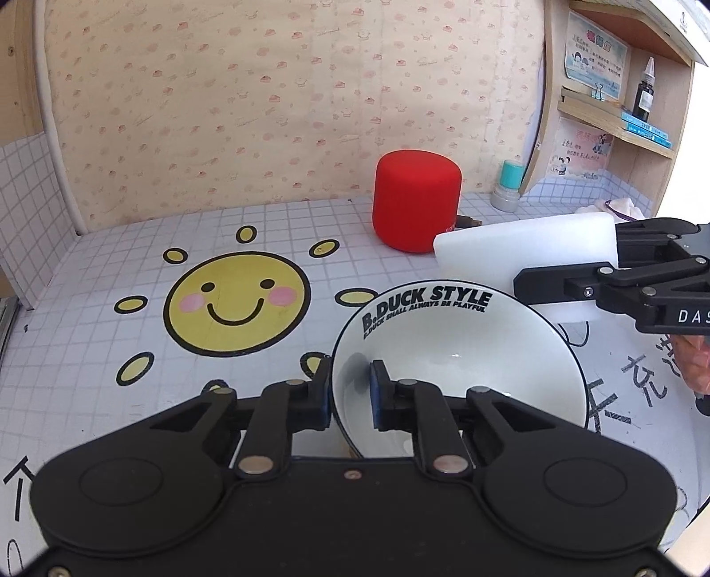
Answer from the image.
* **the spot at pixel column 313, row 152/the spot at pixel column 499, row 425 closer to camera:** The spot at pixel column 499, row 425
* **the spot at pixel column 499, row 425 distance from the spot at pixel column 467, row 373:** 3.8 in
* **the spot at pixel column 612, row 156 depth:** 14.8 in
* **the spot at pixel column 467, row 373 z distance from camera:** 6.5 in
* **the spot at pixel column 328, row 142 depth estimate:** 13.2 in
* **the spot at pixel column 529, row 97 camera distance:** 12.8 in
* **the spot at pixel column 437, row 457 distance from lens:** 2.4 in
